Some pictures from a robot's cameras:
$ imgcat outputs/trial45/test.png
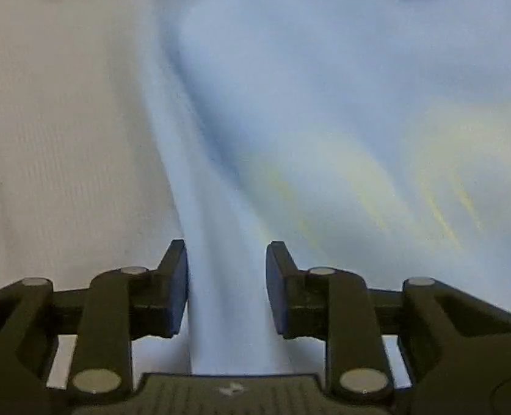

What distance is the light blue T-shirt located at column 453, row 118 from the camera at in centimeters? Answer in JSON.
{"estimate_cm": 23.8}

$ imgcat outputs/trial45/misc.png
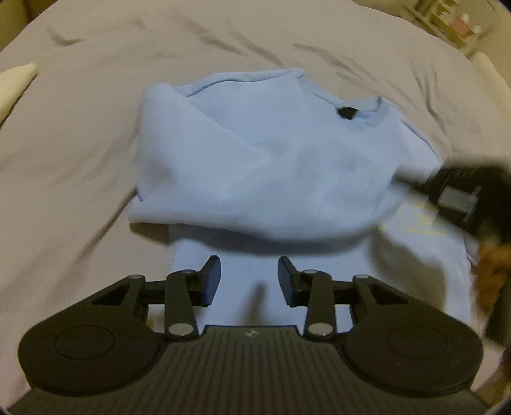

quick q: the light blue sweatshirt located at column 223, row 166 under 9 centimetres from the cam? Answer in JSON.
{"estimate": false}

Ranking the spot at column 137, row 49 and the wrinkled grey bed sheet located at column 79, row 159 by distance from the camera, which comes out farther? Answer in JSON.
{"estimate": "spot at column 137, row 49"}

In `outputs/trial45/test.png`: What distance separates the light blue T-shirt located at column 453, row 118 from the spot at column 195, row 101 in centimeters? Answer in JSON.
{"estimate_cm": 14.7}

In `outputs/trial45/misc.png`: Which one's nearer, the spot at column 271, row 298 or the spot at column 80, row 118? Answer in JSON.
{"estimate": "spot at column 271, row 298"}

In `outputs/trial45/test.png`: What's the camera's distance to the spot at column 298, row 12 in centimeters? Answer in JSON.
{"estimate_cm": 26.4}

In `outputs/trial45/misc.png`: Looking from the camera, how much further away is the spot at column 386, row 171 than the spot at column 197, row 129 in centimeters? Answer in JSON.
{"estimate_cm": 6.9}

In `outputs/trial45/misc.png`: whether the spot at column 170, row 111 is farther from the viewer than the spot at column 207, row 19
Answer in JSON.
{"estimate": false}

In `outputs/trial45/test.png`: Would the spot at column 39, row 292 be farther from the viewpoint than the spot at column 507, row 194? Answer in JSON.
{"estimate": false}

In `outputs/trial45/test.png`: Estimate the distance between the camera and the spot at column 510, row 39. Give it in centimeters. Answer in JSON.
{"estimate_cm": 25.2}

